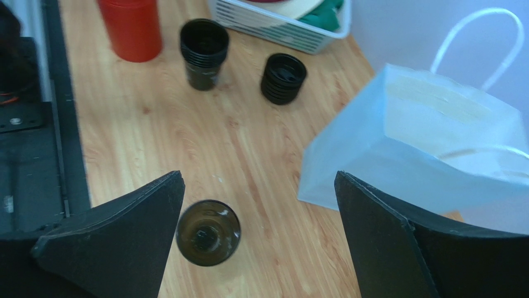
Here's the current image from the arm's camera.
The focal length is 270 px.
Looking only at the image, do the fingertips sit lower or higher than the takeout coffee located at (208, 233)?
higher
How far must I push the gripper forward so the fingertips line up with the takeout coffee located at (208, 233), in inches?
~3.7 inches
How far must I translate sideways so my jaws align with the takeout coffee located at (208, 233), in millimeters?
89 millimeters to the left
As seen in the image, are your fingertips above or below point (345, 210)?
above
